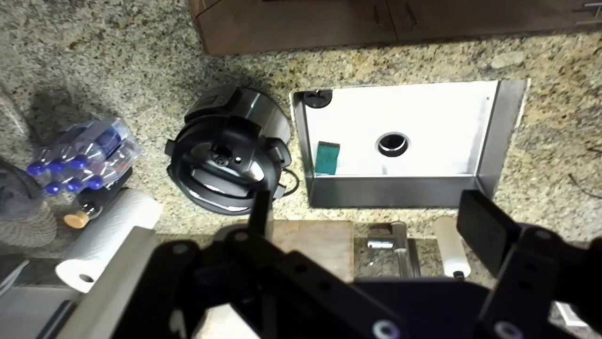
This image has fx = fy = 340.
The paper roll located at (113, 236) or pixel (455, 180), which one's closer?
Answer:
The paper roll located at (113, 236).
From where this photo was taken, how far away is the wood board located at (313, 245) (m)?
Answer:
0.971 meters.
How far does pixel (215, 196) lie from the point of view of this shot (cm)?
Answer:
65.5 centimeters.
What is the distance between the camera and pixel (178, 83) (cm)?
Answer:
81.8 centimeters.
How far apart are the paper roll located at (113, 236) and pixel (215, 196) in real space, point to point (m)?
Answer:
0.447 meters.
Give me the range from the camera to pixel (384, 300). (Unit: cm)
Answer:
8.7 centimeters.
